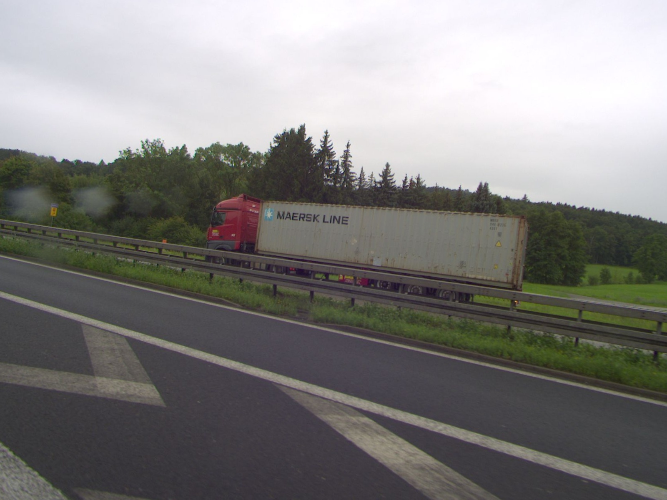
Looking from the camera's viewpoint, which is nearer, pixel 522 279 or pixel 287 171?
pixel 522 279

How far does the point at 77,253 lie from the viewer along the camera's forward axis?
1541 centimetres

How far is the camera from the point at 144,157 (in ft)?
220

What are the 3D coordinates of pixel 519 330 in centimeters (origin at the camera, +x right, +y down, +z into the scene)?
(448, 186, 979)

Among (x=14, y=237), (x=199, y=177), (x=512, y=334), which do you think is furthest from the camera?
(x=199, y=177)

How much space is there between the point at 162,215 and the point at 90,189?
36.3 feet

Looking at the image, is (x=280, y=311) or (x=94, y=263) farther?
(x=94, y=263)

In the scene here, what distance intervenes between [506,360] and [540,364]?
1.98ft

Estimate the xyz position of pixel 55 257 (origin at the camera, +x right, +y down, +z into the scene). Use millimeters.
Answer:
(-10657, 293, 15928)

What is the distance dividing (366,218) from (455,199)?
2171 inches

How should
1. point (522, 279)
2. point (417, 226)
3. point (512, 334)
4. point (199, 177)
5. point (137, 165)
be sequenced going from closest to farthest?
point (512, 334) → point (522, 279) → point (417, 226) → point (137, 165) → point (199, 177)

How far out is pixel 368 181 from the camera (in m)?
71.7

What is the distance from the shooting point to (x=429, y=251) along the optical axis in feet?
53.9

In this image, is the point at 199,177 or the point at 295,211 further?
the point at 199,177

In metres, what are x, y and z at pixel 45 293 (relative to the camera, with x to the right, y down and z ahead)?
(-6.17, 0.90, 8.90)

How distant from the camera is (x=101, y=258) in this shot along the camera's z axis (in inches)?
575

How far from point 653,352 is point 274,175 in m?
59.2

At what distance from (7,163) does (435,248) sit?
62.2 meters

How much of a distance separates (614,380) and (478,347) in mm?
2343

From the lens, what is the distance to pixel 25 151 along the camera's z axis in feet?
189

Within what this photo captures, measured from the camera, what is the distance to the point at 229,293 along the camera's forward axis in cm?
1171

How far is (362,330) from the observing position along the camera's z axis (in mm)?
9383

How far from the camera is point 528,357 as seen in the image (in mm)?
7975
